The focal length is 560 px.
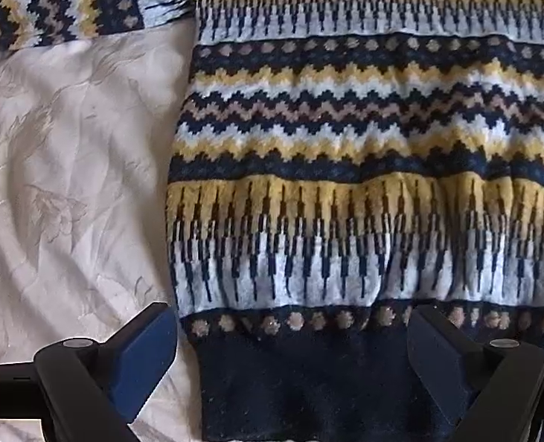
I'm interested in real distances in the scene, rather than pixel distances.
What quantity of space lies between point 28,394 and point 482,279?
291 mm

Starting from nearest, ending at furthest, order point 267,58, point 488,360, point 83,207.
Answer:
point 488,360 < point 83,207 < point 267,58

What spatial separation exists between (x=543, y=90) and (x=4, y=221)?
0.426 m

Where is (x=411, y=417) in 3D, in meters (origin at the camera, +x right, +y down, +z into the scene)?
(0.084, 0.122, 0.319)

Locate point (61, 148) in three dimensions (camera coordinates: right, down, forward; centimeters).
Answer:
(-16.2, -5.4, 40.0)

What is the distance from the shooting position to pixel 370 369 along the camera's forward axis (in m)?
0.324

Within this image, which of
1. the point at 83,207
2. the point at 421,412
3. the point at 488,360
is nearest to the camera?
the point at 488,360

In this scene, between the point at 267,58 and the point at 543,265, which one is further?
the point at 267,58

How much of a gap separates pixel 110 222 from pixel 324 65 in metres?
0.203

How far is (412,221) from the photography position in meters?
0.353

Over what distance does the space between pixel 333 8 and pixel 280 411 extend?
33.0 centimetres

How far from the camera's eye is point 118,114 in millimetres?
411

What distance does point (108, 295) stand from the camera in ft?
1.151

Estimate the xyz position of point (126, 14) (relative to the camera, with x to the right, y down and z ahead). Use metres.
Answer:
(-0.132, -0.183, 0.460)

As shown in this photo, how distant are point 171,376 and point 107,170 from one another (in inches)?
6.06

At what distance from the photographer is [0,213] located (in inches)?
14.70

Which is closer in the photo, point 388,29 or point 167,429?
point 167,429

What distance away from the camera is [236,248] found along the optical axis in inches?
13.47

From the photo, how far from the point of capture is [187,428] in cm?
32.7

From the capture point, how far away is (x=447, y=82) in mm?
405

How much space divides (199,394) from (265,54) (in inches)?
10.40

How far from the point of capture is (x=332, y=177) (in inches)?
14.58

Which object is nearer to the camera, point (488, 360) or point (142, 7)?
point (488, 360)
